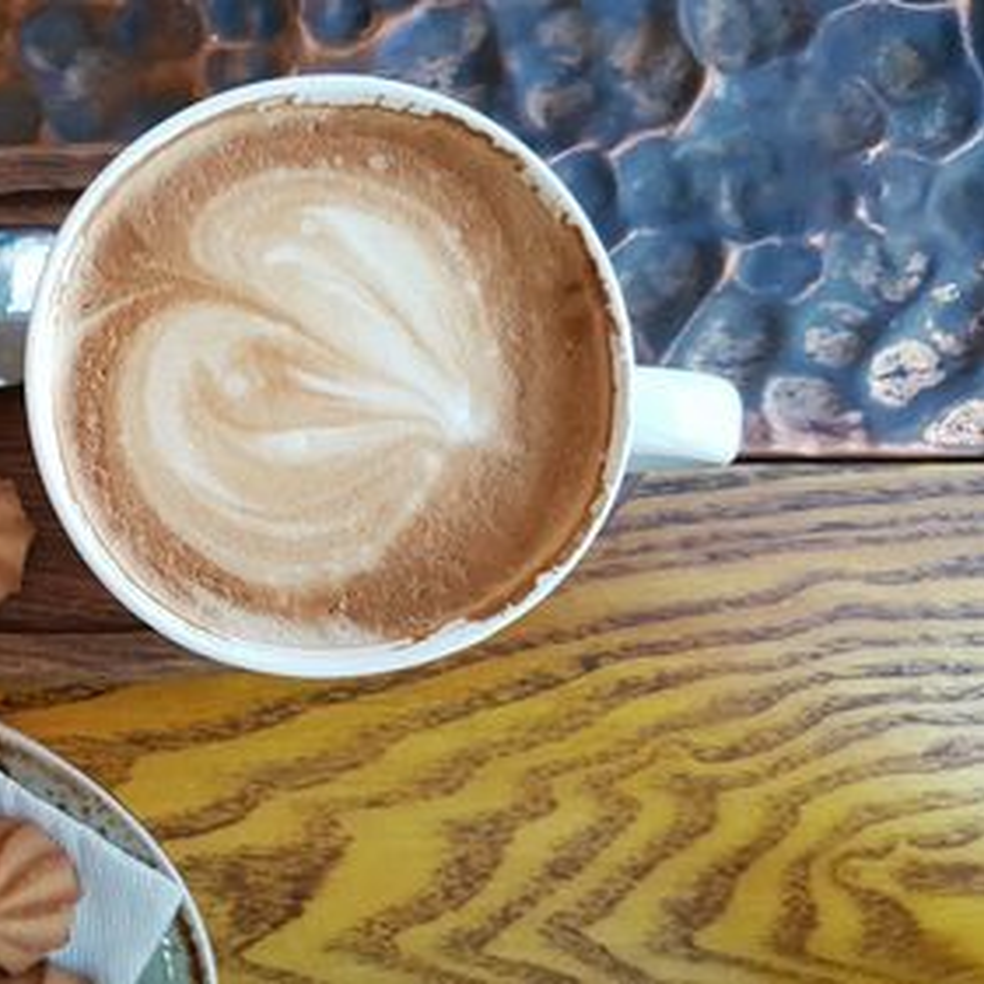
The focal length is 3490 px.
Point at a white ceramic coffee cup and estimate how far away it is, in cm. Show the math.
Pixel: (635, 446)
Edges: (26, 383), (740, 418)
Span in the image = sqrt((740 - 26)^2 + (418 - 383)^2) = 715 px
Real span ≈ 13.1 cm
Depth = focal length * real span / span in the image = 3490 * 13.1 / 715 = 63.9 cm
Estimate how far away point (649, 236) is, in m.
0.741
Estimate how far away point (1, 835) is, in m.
0.709
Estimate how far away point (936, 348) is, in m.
0.742
